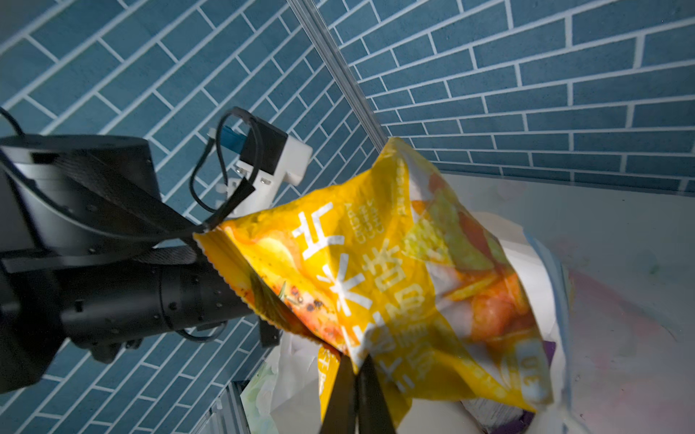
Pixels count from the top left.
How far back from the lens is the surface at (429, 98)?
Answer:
518 mm
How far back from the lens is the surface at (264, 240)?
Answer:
87 mm
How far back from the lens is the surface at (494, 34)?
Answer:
356 mm
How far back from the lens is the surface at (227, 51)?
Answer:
472 mm
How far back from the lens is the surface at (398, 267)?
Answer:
83 mm
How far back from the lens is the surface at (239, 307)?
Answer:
180 mm
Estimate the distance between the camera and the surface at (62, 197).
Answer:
118 mm
